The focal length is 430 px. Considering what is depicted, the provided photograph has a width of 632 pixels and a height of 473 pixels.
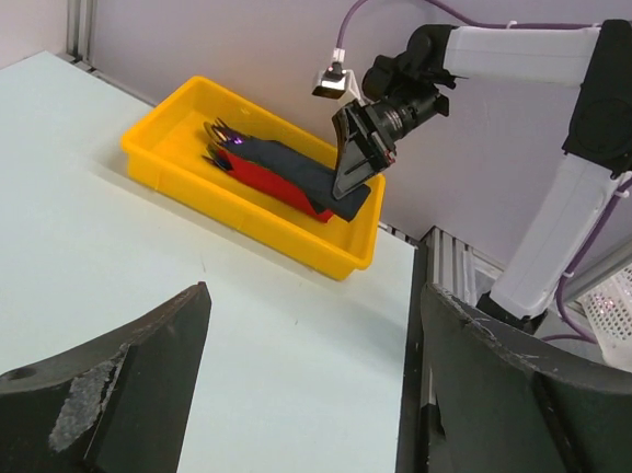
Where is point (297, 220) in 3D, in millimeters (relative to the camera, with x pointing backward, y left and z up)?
(-686, 30, 25)

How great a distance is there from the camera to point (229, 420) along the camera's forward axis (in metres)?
0.440

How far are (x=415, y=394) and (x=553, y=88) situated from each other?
498 millimetres

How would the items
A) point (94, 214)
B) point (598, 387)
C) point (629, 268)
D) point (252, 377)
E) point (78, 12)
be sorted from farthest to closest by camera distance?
point (629, 268) > point (78, 12) > point (94, 214) > point (252, 377) > point (598, 387)

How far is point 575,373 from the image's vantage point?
7.3 centimetres

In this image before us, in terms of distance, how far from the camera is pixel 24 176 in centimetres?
52.9

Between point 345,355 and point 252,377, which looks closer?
point 252,377

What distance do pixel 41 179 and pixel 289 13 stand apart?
0.430m

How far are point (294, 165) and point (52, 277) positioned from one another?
1.093ft

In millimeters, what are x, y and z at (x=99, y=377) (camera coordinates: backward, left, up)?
(-76, 39, -25)

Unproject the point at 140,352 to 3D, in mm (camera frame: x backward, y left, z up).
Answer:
(-92, 38, -25)

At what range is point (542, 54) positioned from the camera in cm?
44.9

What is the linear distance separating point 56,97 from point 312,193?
1.360 ft

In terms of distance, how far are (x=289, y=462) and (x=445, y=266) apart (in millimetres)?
466

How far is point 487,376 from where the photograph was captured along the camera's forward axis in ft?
0.301

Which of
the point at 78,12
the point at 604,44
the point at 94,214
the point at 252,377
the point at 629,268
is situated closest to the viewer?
the point at 604,44

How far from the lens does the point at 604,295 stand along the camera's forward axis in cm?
86.6

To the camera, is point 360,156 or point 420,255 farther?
point 420,255

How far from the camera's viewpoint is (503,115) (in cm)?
68.7

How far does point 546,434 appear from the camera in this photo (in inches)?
2.67

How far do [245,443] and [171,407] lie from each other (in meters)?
0.365

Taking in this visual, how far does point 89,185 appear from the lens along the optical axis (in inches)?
22.14

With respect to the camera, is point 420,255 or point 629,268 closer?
point 420,255
